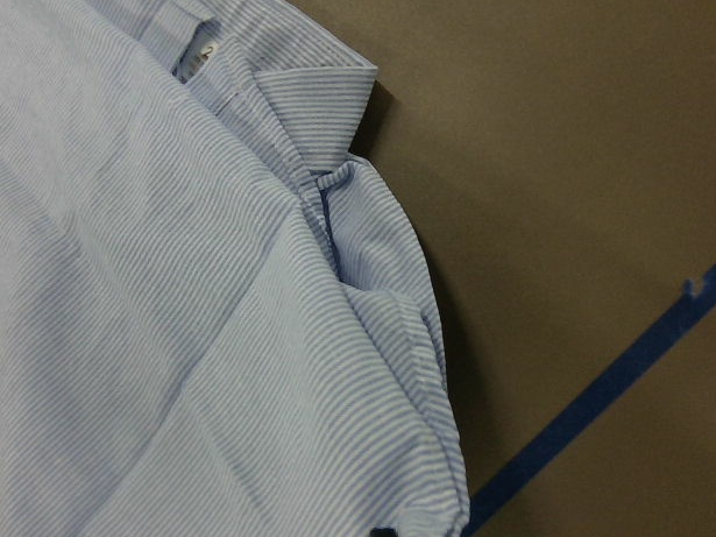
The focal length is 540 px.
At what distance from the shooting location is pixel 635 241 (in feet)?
0.664

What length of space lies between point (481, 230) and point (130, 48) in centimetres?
18.1

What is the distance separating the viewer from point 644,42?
0.679 feet

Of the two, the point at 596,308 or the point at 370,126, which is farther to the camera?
the point at 370,126

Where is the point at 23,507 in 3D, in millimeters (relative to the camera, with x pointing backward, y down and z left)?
(-229, 102, 143)

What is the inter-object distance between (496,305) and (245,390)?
10.4 cm

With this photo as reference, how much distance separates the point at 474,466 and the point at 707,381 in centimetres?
9.0

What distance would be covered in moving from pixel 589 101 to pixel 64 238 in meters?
0.237

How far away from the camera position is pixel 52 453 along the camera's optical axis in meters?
0.234

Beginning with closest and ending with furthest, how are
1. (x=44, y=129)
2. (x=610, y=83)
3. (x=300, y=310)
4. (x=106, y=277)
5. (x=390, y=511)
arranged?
(x=390, y=511) → (x=300, y=310) → (x=610, y=83) → (x=106, y=277) → (x=44, y=129)

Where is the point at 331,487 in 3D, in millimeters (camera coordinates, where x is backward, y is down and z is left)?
(-167, 68, 8)

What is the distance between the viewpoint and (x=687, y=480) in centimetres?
19.1

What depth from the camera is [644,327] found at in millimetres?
199

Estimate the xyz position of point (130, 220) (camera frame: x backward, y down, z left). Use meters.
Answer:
(-0.231, -0.021, 0.098)

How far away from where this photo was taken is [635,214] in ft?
0.667

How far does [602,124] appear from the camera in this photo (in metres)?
0.209

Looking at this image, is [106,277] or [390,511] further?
[106,277]

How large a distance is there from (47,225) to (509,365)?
0.721 ft

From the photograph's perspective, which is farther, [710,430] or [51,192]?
[51,192]

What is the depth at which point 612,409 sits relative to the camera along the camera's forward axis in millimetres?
200

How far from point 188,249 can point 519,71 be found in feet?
0.505

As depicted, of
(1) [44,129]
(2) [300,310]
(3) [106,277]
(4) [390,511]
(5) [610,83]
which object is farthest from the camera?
(1) [44,129]

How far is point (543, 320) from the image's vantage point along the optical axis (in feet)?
0.690
